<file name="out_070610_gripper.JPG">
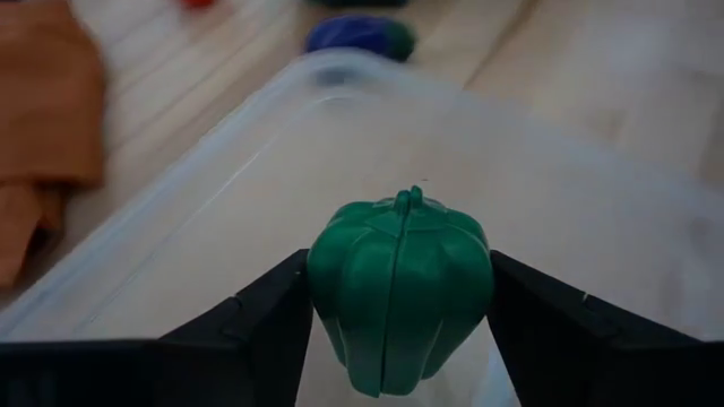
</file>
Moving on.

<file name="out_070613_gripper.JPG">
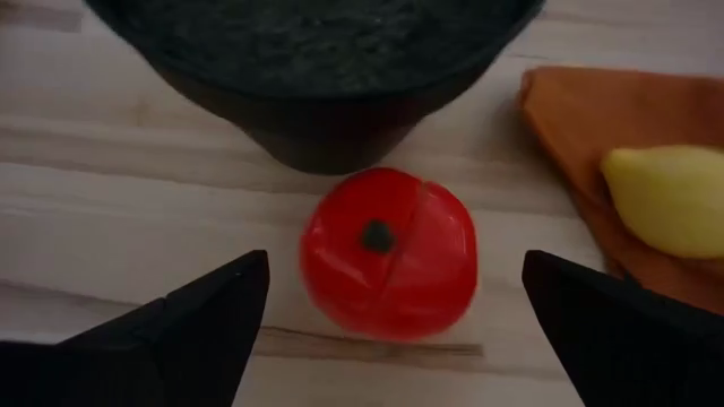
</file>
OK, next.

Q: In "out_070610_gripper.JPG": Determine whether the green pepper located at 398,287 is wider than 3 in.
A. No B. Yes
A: A
